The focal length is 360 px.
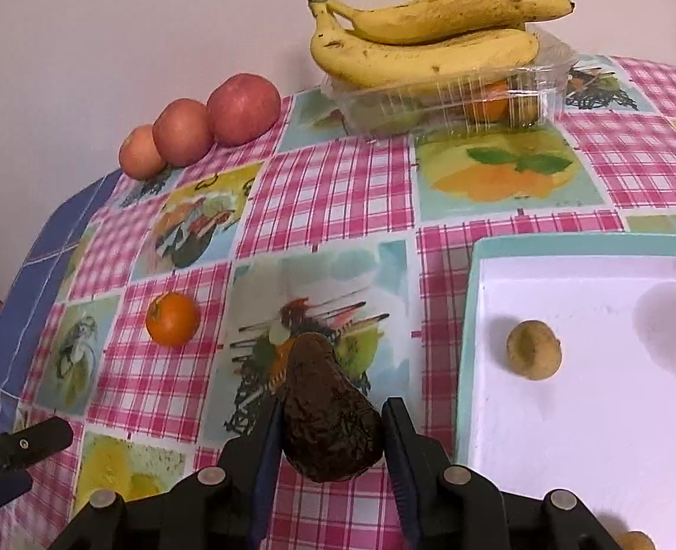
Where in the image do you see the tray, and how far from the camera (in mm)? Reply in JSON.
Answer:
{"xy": [473, 322], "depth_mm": 137}

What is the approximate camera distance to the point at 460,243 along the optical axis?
186mm

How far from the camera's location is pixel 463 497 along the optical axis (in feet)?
0.206

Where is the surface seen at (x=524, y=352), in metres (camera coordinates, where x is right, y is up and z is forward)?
(0.073, -0.029, 0.126)

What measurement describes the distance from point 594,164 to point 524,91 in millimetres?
67

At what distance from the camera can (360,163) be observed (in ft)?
0.841

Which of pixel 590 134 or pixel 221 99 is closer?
pixel 590 134

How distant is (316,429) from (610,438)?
0.399 feet

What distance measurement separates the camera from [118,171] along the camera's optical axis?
0.486m

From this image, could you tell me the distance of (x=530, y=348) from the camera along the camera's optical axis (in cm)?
12.3

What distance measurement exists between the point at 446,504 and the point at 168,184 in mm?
401

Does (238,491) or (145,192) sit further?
(145,192)

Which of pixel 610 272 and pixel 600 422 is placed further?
pixel 610 272

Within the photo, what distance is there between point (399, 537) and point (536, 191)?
193 mm

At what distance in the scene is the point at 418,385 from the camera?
0.156 metres

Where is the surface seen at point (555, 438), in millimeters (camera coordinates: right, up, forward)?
(89, -63, 117)

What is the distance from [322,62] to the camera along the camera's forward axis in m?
0.223

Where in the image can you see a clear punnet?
(538, 87)

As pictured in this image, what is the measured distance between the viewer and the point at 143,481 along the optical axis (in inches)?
6.67
